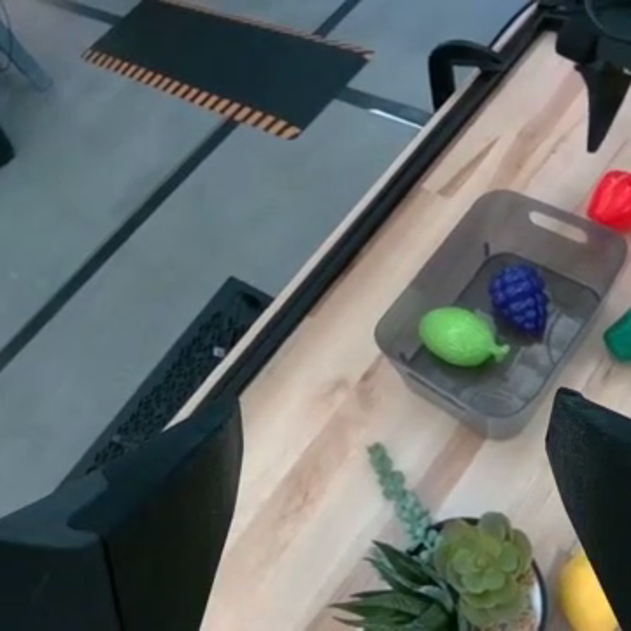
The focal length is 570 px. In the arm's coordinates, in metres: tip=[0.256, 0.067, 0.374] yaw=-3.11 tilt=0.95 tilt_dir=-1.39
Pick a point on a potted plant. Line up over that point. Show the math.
Potted plant: at (463, 581)
Going straight down, the gripper lands at: (457, 611)
Offset right in the image: about 0.007 m
Offset up in the image: about 0.018 m
Image right, in the arm's axes = (cos(yaw), sin(yaw)) = (cos(-3.11), sin(-3.11)) = (-1.000, -0.032)
Image up, in the arm's axes = (-sin(yaw), cos(yaw)) = (0.032, -1.000)
Move = offset right * image right + offset up * image up = 0.007 * (-1.000, -0.032) + 0.018 * (0.032, -1.000) = (-0.006, -0.018) m
Goal = tip + move = (0.256, 0.067) + (-0.006, -0.018) = (0.250, 0.049) m
Distance to move = sqrt((-0.006)^2 + (-0.018)^2) = 0.019 m
Already lined up (within 0.02 m)? 0.019 < 0.02, so yes
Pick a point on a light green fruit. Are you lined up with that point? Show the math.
Light green fruit: at (456, 332)
Going straight down, the gripper lands at: (457, 611)
Offset right in the image: about 0.024 m
Offset up in the image: about 0.221 m
Image right, in the arm's axes = (cos(yaw), sin(yaw)) = (cos(-3.11), sin(-3.11)) = (-1.000, -0.032)
Image up, in the arm's axes = (-sin(yaw), cos(yaw)) = (0.032, -1.000)
Move = offset right * image right + offset up * image up = 0.024 * (-1.000, -0.032) + 0.221 * (0.032, -1.000) = (-0.017, -0.222) m
Goal = tip + move = (0.256, 0.067) + (-0.017, -0.222) = (0.239, -0.155) m
Distance to move = sqrt((-0.017)^2 + (-0.222)^2) = 0.223 m
Lined up (within 0.02 m)? 0.223 >= 0.02, so no
